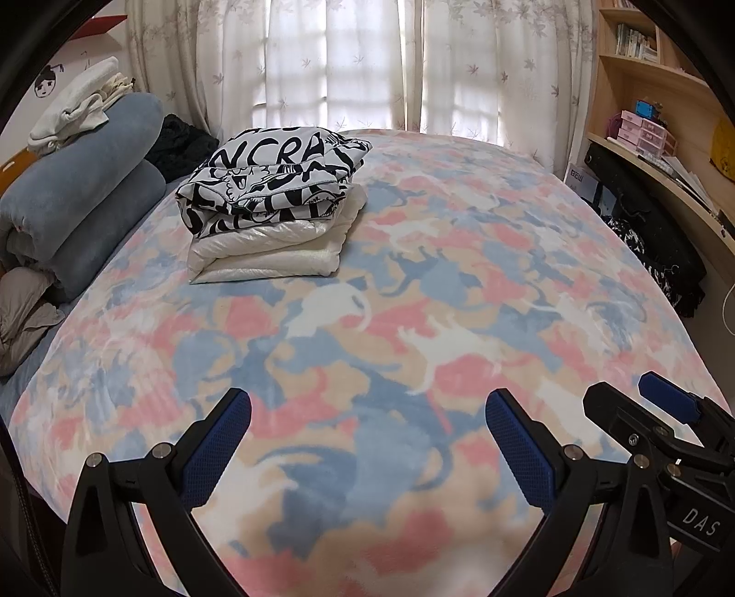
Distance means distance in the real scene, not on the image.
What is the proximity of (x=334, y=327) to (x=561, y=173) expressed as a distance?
133.1 centimetres

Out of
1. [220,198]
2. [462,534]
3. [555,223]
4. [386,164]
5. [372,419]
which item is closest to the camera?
[462,534]

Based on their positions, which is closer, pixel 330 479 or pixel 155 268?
pixel 330 479

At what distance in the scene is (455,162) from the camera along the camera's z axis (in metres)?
0.792

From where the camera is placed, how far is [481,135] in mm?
1097

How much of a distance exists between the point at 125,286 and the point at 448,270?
0.627 m

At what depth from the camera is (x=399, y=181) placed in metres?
0.669

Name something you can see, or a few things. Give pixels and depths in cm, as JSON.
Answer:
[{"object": "dark garment", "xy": [183, 147], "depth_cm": 85.4}, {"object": "black-and-white lettered garment", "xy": [275, 177], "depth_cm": 37.5}]

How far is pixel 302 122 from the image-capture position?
3.561 ft

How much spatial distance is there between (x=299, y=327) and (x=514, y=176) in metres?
0.819

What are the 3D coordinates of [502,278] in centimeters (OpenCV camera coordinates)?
(23.0, -5.7, 43.7)

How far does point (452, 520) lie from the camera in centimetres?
19.6

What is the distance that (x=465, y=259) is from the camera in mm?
468

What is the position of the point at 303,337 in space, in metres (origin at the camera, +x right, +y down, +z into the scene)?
(-0.079, 0.032, 0.355)

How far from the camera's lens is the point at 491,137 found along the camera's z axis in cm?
109.4

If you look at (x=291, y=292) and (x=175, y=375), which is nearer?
(x=175, y=375)

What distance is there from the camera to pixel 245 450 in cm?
24.7

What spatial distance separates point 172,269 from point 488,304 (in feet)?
1.860
